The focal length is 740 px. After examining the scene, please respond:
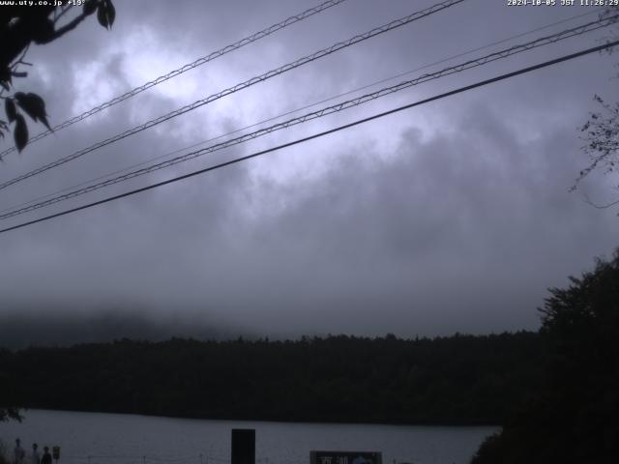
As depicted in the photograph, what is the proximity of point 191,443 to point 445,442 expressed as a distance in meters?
26.6

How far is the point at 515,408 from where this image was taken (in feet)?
80.4

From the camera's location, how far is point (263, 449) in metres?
66.6

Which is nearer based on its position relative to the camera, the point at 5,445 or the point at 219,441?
the point at 5,445

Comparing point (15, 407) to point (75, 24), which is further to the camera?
point (15, 407)

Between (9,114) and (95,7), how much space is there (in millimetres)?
804

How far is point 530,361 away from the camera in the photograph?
2810 inches

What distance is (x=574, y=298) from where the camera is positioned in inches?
938

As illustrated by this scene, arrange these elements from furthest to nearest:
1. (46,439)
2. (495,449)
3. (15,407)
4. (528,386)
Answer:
1. (46,439)
2. (528,386)
3. (15,407)
4. (495,449)

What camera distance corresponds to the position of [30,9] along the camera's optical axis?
384 centimetres

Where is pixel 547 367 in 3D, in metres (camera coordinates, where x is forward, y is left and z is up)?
(23.08, -7.42, -4.23)

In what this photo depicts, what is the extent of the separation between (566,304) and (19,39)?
2248cm

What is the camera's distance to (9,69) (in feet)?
12.6

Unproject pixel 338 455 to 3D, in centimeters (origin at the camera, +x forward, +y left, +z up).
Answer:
(1906, -76, -576)

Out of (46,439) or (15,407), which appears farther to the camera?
(46,439)

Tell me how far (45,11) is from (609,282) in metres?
21.1

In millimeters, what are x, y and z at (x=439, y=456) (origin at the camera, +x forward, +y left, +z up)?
(63594, -11163, -19297)

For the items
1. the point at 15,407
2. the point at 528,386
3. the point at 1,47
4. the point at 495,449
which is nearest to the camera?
the point at 1,47

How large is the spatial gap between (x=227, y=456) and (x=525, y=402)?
132 feet

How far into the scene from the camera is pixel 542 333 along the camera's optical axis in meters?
26.2

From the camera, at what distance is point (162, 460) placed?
56562 mm

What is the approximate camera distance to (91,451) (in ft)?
201

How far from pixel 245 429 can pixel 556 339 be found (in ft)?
36.3
